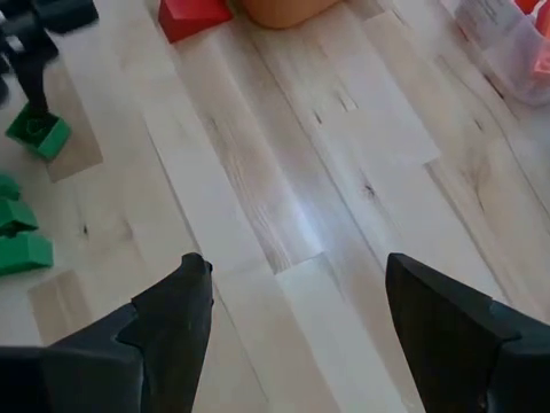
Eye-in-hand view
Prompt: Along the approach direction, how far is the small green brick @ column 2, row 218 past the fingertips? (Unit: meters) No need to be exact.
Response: ~0.15 m

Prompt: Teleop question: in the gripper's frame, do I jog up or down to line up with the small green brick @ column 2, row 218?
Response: down

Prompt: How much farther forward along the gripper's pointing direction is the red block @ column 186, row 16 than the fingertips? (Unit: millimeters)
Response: ~271 mm

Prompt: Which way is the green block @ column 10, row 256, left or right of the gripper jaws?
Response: left

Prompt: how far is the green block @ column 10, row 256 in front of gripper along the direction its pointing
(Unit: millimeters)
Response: ~135 mm

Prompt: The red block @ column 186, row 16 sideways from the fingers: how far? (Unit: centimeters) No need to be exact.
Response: left by 8 cm

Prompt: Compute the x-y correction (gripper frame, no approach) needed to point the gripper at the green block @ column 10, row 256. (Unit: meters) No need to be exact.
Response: left by 0.19 m, down by 0.07 m

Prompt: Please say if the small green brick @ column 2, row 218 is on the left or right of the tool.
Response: left

